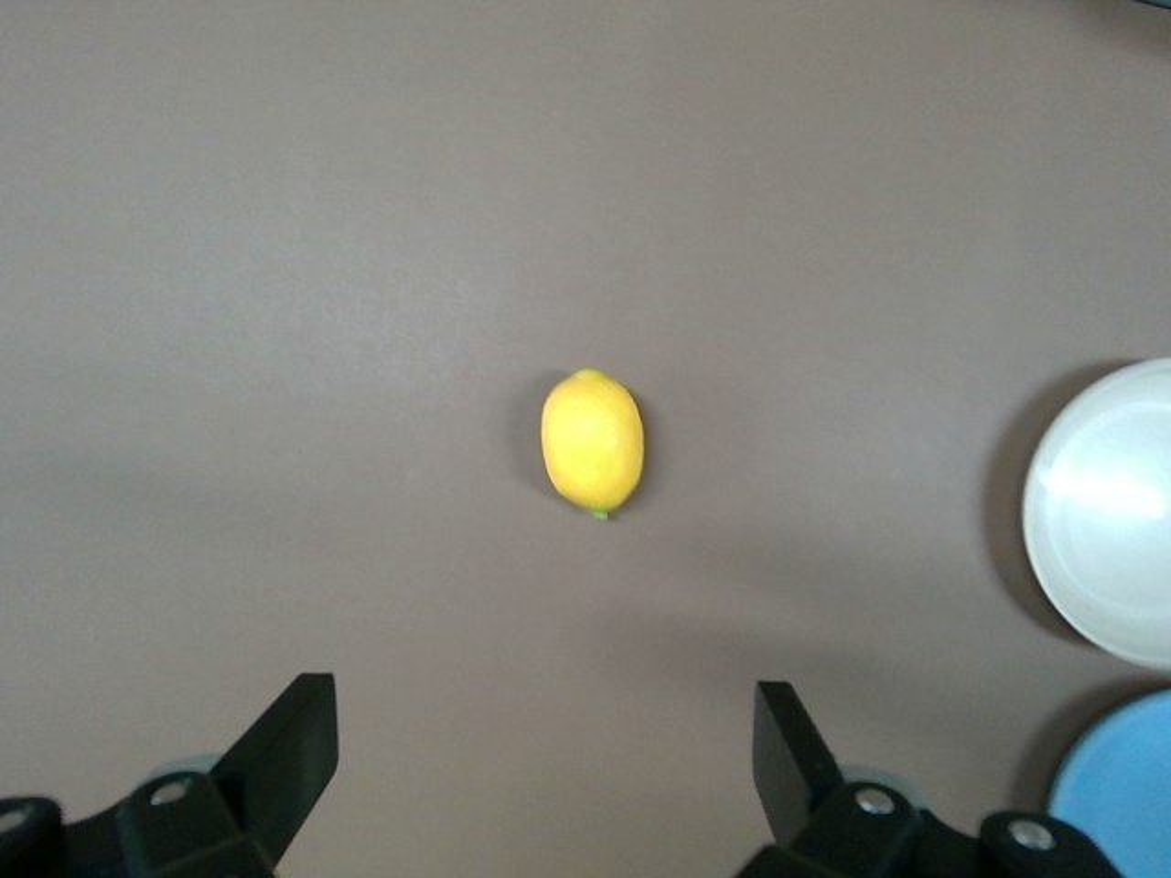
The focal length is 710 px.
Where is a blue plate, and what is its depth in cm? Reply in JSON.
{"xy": [1126, 789], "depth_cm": 47.4}
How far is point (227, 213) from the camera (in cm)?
46.9
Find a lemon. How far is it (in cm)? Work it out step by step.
Pixel: (595, 441)
Edges: (592, 370), (592, 513)
Span in pixels = 513 - 370 = 143 px
Physical span ~ 8.7 cm
Distance = focal length * physical span / span in pixels = 710 * 8.7 / 143 = 43.2 cm
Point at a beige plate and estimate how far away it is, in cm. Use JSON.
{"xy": [1107, 514], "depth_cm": 46.6}
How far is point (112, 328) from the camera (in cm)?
47.2
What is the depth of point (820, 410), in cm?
47.3
